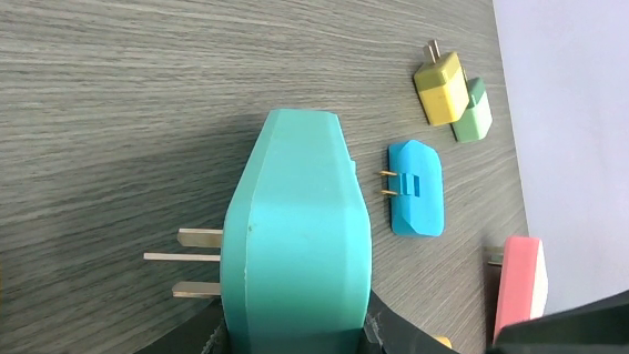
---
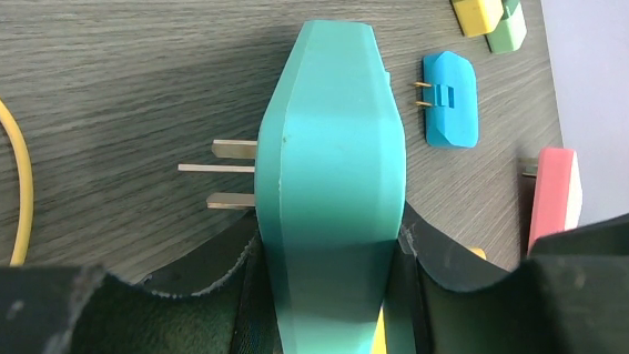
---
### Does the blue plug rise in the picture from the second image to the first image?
no

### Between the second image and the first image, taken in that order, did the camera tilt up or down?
up

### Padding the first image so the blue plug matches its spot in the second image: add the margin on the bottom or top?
bottom

